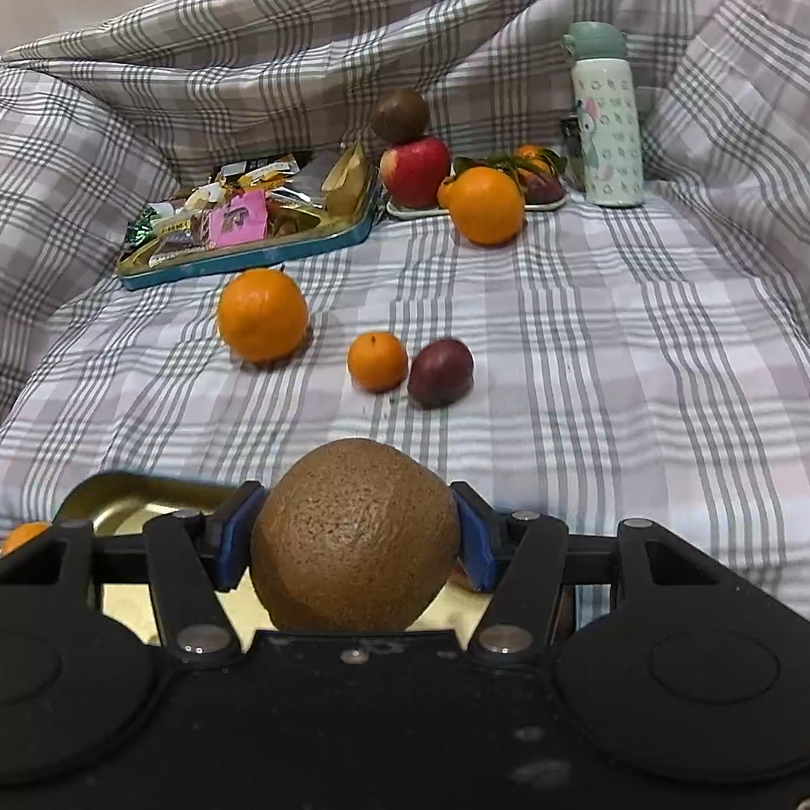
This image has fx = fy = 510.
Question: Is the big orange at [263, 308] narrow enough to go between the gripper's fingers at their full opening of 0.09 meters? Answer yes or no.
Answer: Yes.

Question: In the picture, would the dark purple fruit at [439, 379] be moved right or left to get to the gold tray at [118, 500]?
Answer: Left.

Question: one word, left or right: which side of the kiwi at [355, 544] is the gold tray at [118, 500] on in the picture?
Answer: Left.

